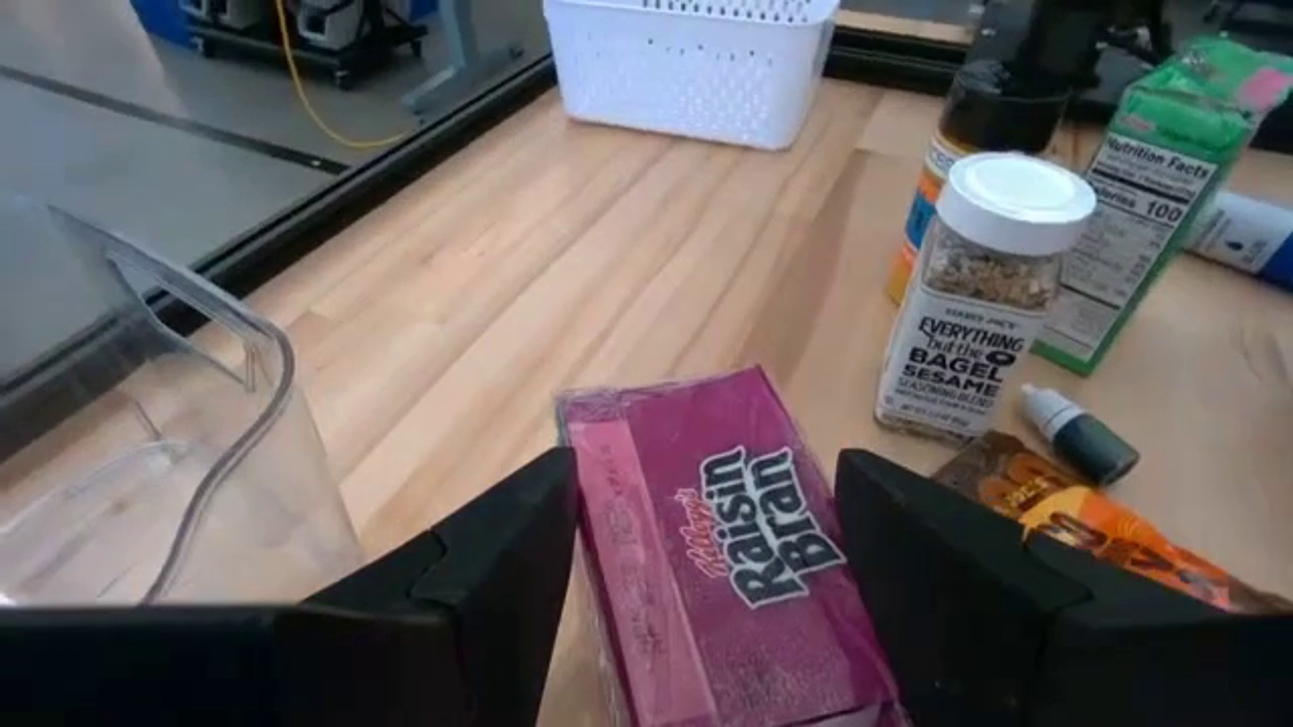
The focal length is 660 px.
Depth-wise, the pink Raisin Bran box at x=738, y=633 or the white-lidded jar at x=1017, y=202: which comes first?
The pink Raisin Bran box.
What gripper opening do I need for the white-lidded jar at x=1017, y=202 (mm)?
45 millimetres.
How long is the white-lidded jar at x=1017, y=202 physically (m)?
0.109 metres.
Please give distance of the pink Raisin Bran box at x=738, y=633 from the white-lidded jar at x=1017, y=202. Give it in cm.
17.1 centimetres.
